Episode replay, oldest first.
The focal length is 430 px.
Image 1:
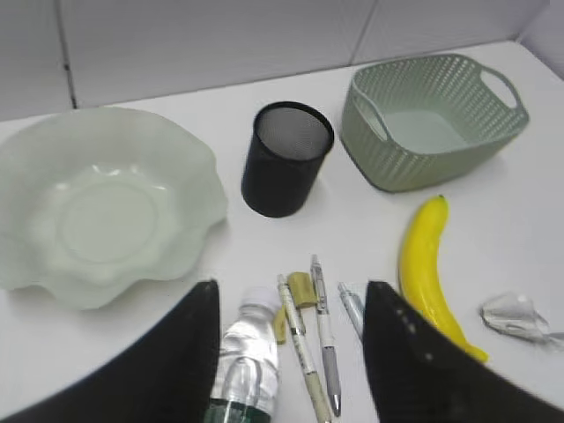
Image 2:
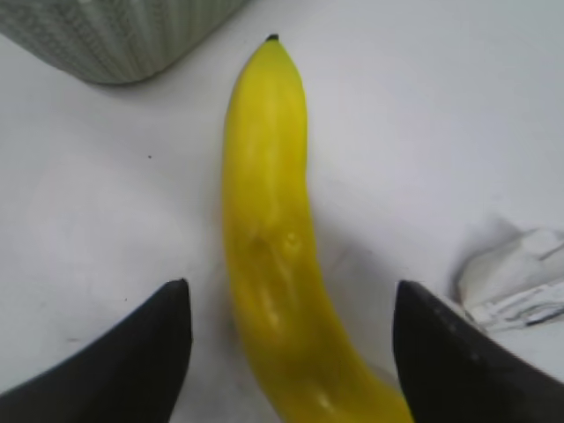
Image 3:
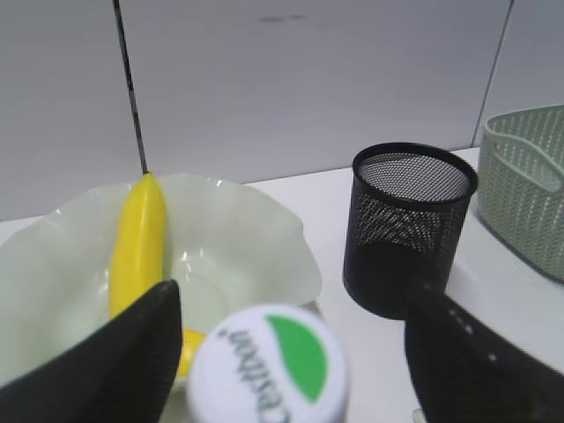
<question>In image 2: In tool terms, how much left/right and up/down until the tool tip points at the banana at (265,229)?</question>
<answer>9 mm to the left / 12 mm up</answer>
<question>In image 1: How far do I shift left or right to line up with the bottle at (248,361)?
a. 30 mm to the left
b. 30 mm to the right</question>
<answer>a</answer>
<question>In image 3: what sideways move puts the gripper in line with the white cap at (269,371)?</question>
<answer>5 mm to the left</answer>
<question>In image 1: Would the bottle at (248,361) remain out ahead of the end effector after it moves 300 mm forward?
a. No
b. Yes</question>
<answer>a</answer>
